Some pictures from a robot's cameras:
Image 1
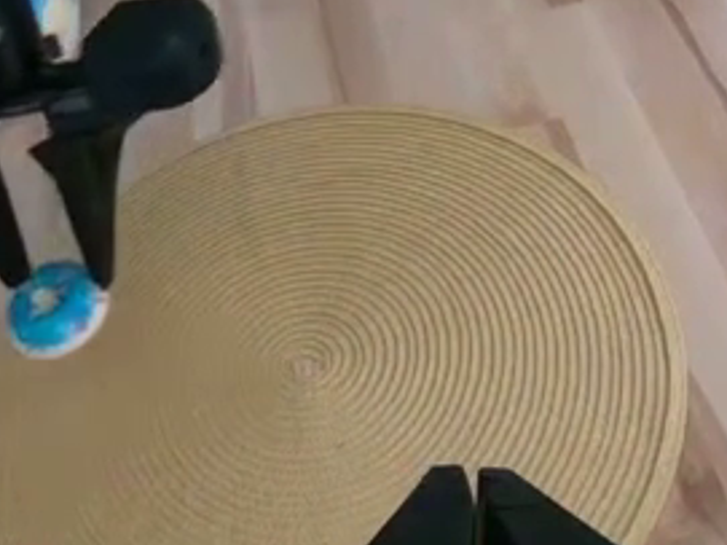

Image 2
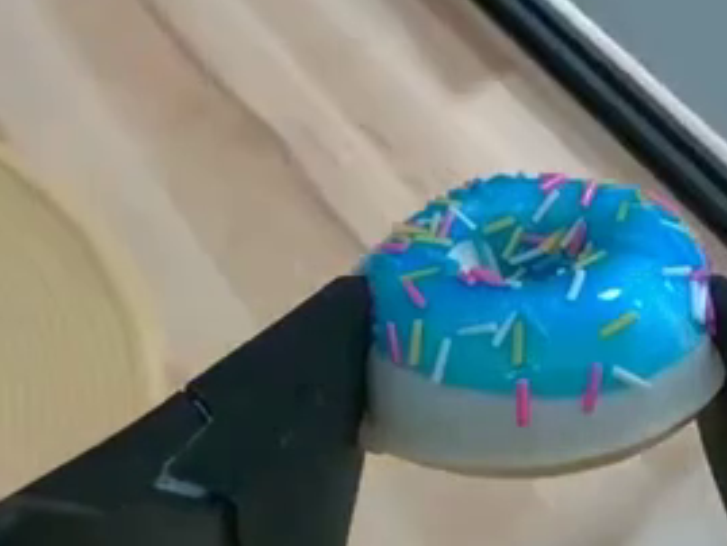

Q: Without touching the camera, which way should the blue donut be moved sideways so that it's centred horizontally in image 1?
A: right
